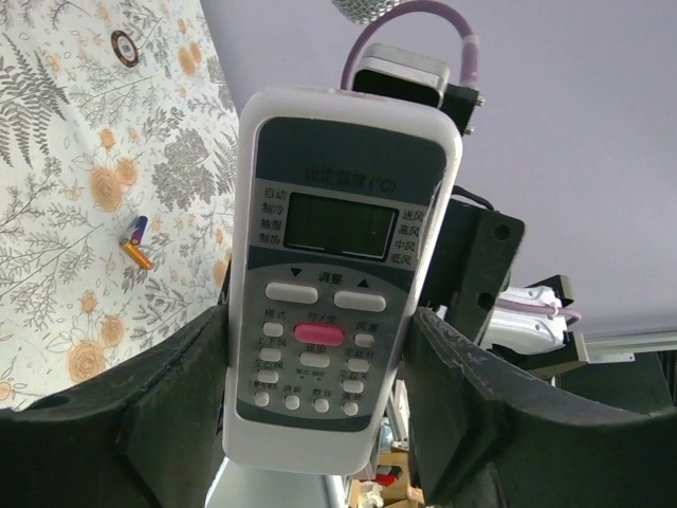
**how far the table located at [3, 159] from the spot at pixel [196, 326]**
0.333 m

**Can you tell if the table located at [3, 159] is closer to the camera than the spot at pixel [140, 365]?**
no

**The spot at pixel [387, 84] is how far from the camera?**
0.208 m

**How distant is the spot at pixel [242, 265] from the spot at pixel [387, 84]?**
0.125 m

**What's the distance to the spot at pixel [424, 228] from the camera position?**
0.122 m

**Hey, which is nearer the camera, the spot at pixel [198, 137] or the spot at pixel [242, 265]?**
the spot at pixel [242, 265]

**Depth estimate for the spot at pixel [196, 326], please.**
0.122 m

